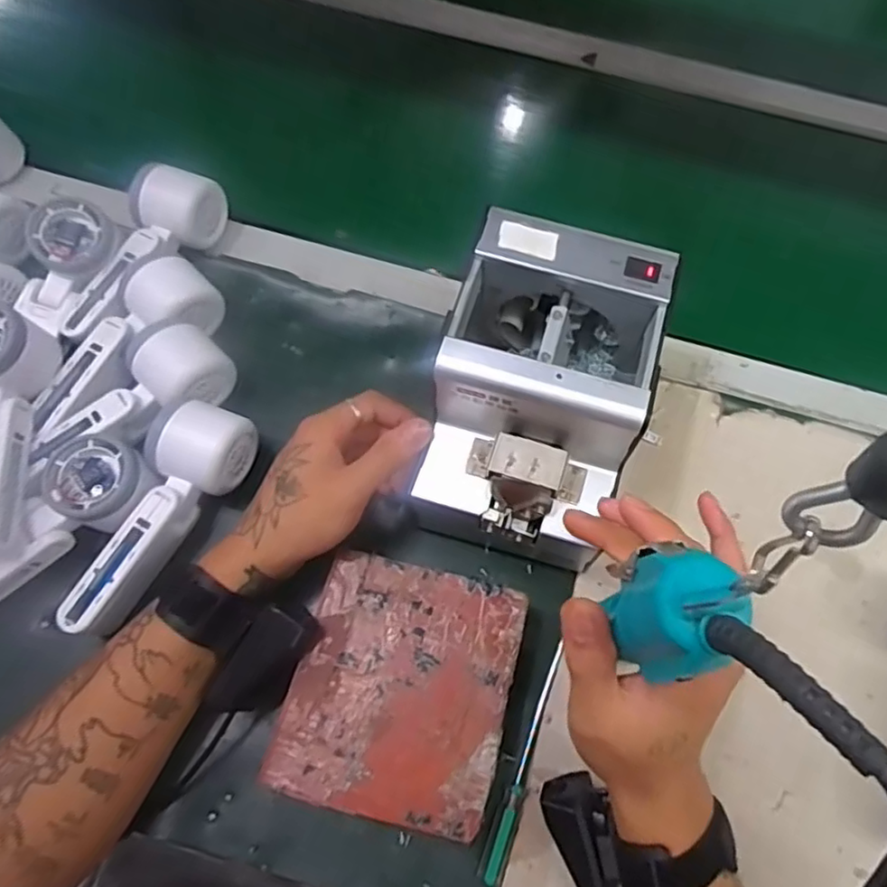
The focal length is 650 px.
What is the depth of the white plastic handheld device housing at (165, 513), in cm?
43.5
